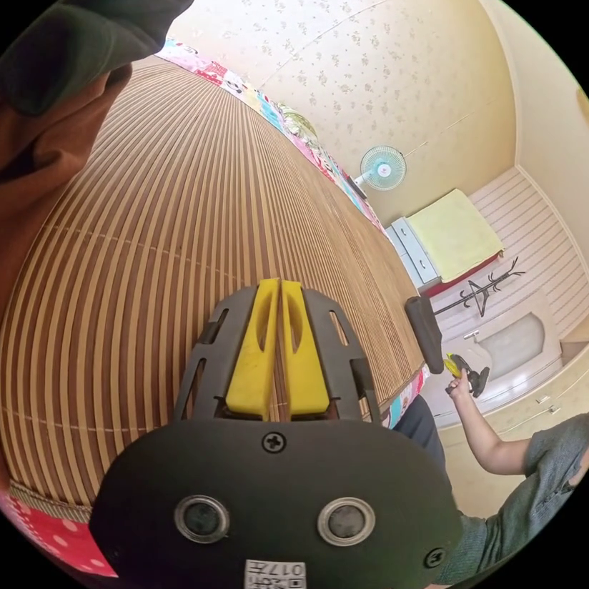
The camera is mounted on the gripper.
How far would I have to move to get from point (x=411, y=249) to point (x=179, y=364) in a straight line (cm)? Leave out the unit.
351

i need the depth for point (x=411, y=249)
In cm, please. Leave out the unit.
292

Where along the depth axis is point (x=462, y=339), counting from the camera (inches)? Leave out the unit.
103

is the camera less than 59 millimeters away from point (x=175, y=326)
no

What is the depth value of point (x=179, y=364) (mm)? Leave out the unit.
137

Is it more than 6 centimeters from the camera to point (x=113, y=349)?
yes

